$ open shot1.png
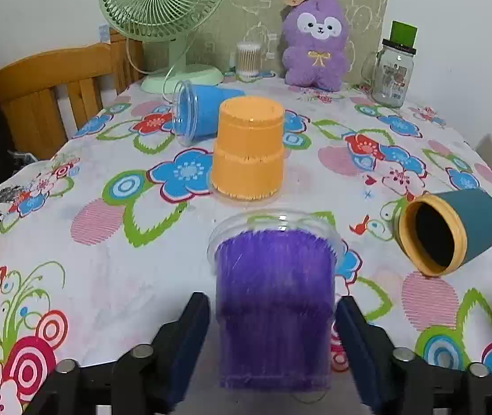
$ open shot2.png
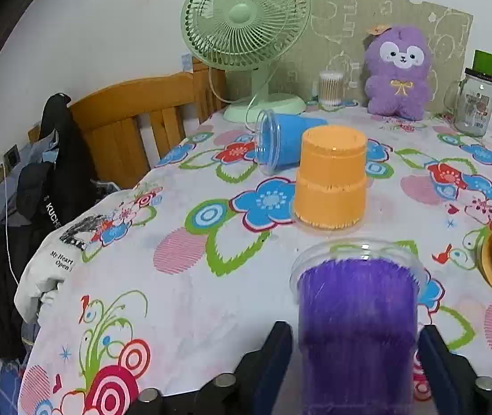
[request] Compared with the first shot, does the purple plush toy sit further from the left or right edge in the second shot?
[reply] Left.
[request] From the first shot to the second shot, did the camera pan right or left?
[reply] Left.
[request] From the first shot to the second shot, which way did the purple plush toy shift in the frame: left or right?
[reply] Right.
